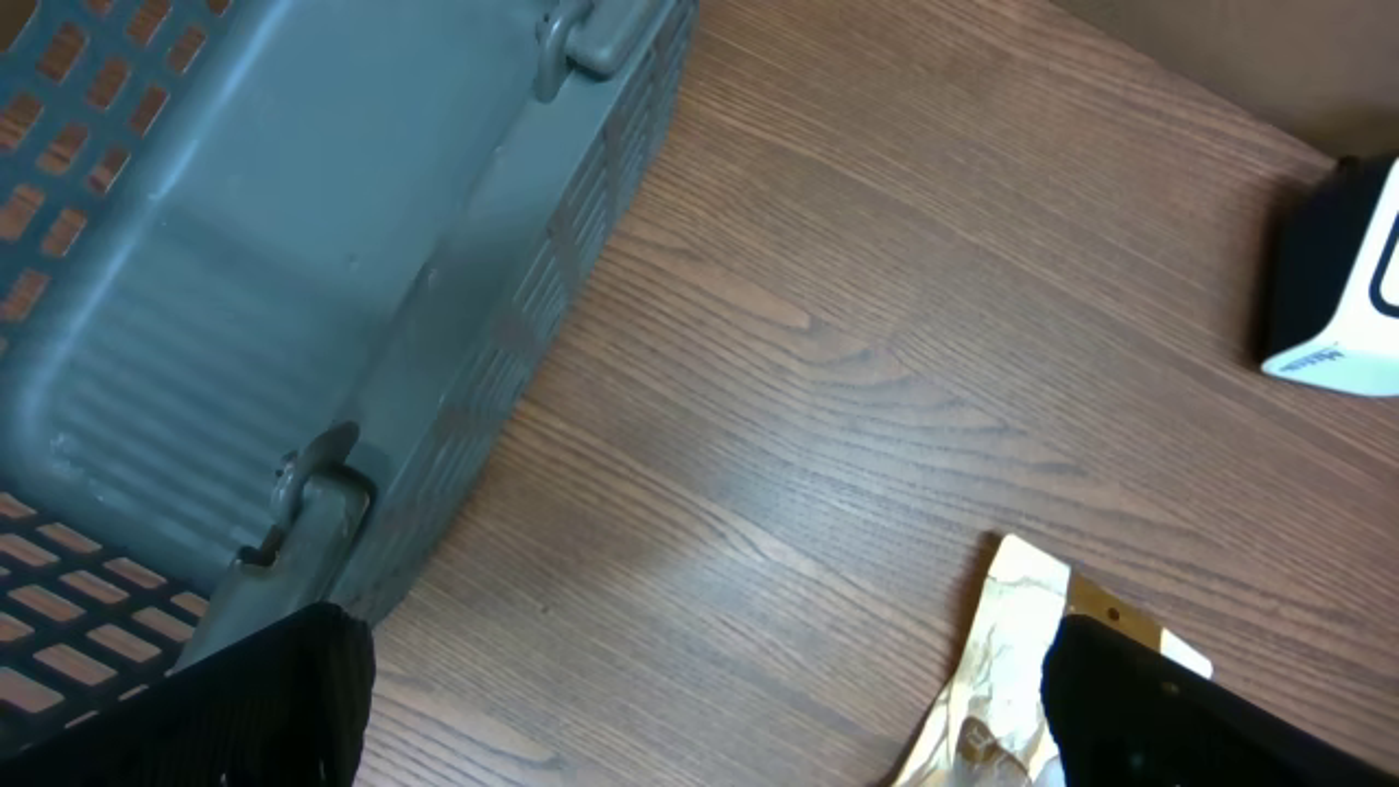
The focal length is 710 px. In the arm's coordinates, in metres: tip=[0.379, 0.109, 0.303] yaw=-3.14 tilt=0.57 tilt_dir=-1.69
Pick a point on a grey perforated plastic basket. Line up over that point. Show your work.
Grey perforated plastic basket: pixel (318, 178)
Spot straight below the gripper: (655, 512)
Offset right in the image ≈ -0.192 m
Offset up in the image ≈ 0.183 m
Image right, in the arm's axes = (cos(yaw), sin(yaw)) = (cos(-3.14), sin(-3.14)) = (-1.000, -0.002)
Image up, in the arm's axes = (-sin(yaw), cos(yaw)) = (0.002, -1.000)
Move = offset right × image right + offset up × image up = -0.192 × (-1.000, -0.002) + 0.183 × (0.002, -1.000) = (0.192, -0.183) m
Target = tip + move = (0.379, 0.109) + (0.192, -0.183) = (0.571, -0.074) m
Distance to move = √(0.192² + (-0.183)²) = 0.265 m
Lined up before moving (within 0.02 m)? 0.265 ≥ 0.02, so no
